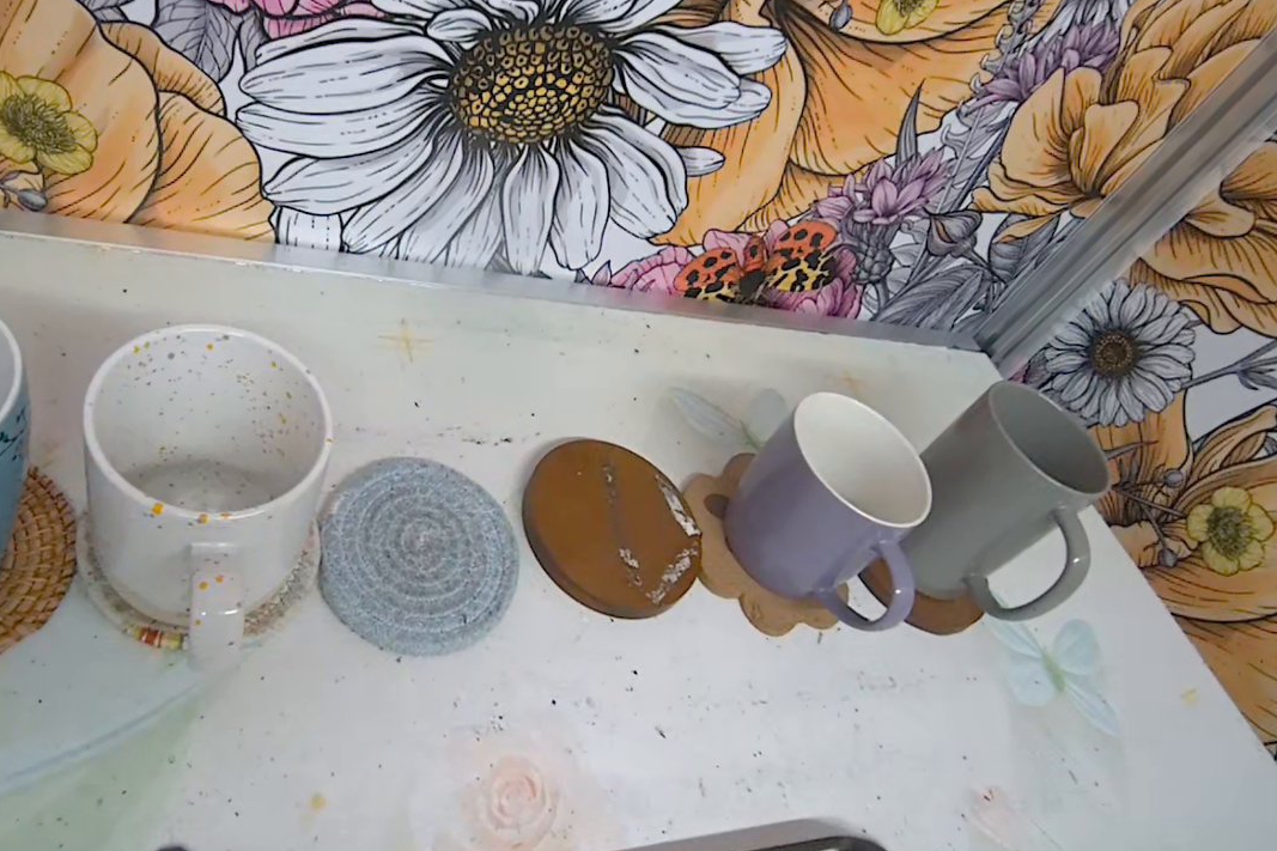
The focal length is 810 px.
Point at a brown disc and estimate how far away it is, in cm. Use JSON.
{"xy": [613, 529], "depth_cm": 46.6}
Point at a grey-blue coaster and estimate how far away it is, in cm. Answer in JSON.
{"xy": [419, 553], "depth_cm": 41.9}
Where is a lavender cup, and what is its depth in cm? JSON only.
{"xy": [832, 502], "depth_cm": 42.3}
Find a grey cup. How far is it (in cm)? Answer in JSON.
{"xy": [1005, 478], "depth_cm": 45.5}
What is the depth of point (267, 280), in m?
0.508
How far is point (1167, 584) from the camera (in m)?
0.696
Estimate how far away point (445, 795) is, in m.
0.356
